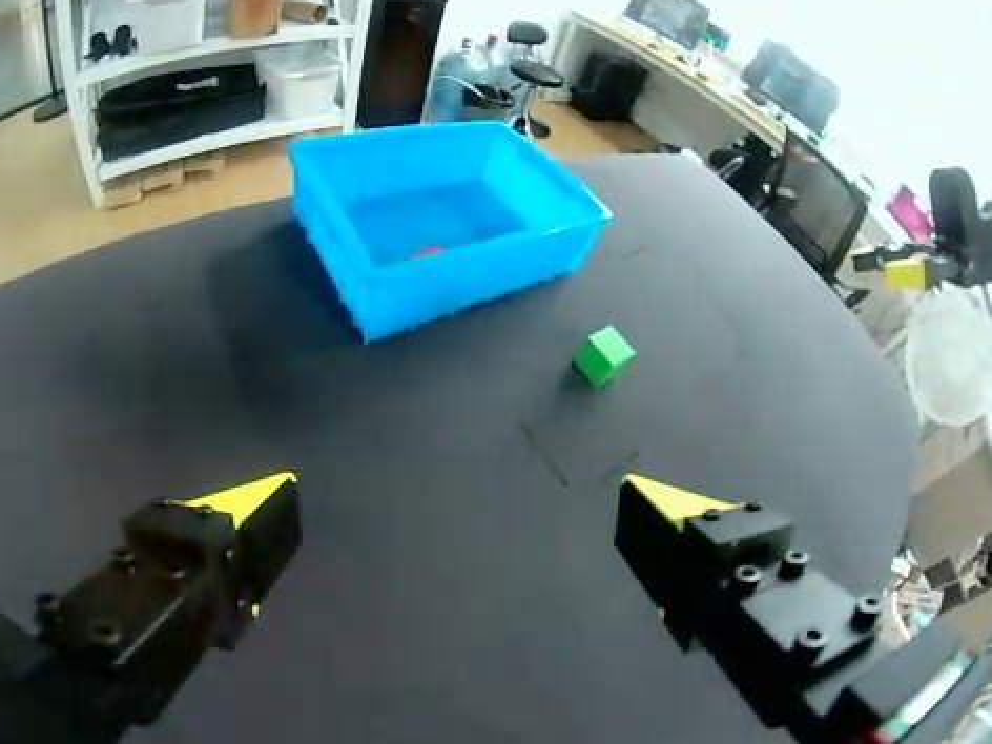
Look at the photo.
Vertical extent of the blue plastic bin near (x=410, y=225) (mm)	73
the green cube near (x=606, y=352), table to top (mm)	29
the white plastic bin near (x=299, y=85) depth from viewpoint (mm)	1498
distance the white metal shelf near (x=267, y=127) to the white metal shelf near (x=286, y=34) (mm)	410
